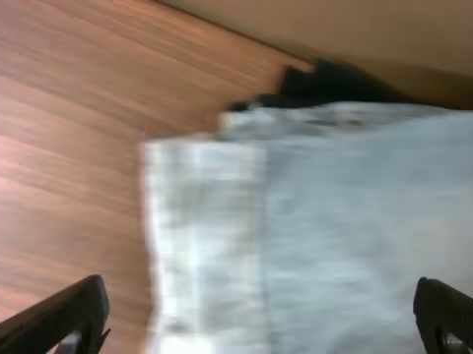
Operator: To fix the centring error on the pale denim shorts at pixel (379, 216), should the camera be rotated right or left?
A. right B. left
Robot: A. right
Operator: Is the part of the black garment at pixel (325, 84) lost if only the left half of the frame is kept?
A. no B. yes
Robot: B. yes
